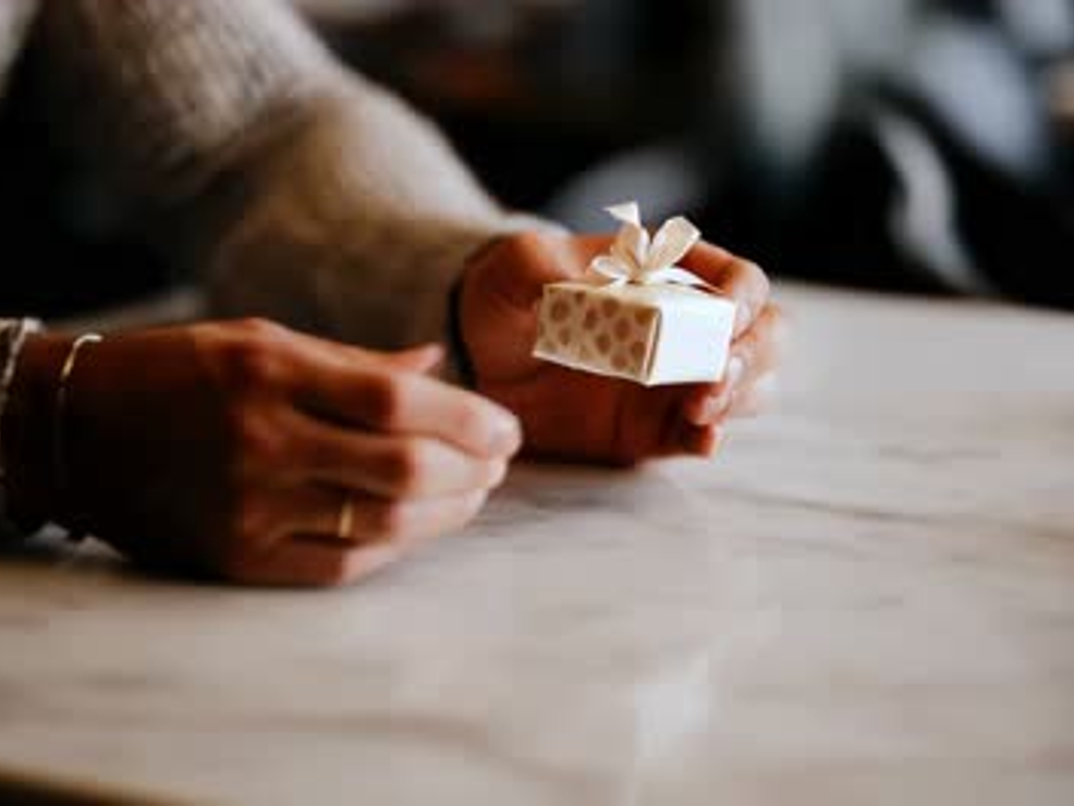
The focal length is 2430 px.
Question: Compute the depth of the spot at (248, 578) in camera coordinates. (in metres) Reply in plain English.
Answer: From the lens, the spot at (248, 578) is about 0.701 m away.

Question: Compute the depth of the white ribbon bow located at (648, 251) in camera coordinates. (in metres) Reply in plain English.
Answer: From the lens, the white ribbon bow located at (648, 251) is about 0.754 m away.

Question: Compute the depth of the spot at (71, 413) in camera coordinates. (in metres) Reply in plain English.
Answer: From the lens, the spot at (71, 413) is about 0.709 m away.

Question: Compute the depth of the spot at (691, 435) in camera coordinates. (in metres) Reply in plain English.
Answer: From the lens, the spot at (691, 435) is about 0.813 m away.

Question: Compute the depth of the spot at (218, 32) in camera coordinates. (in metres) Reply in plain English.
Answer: From the lens, the spot at (218, 32) is about 1.038 m away.

